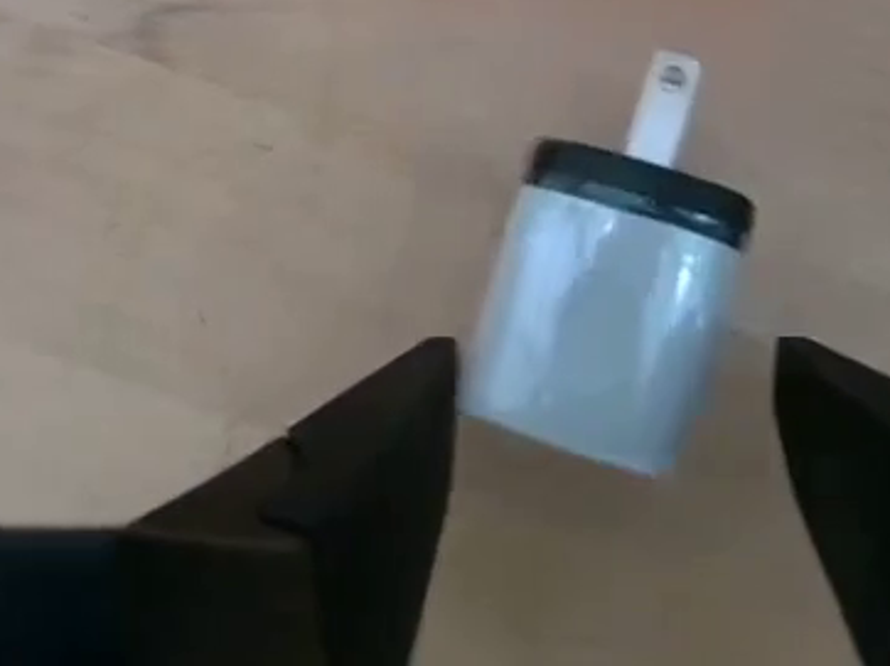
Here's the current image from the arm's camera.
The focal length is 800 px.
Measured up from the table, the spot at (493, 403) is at 28 mm.
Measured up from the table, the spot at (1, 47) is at 0 mm.
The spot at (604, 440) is 25 mm above the table.
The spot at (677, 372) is 24 mm above the table.
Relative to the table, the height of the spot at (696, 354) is 23 mm.
